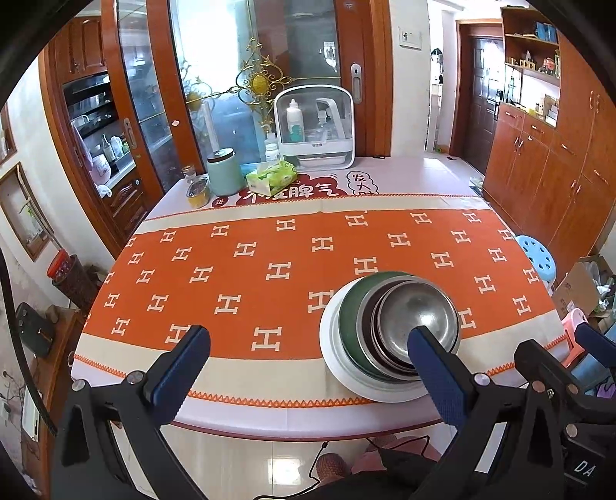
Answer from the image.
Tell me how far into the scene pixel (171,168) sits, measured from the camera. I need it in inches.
Around 36.1 inches
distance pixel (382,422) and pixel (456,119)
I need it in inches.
Around 140.0 inches
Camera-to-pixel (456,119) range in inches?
Around 91.4 inches
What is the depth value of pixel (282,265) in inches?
Around 18.8 inches
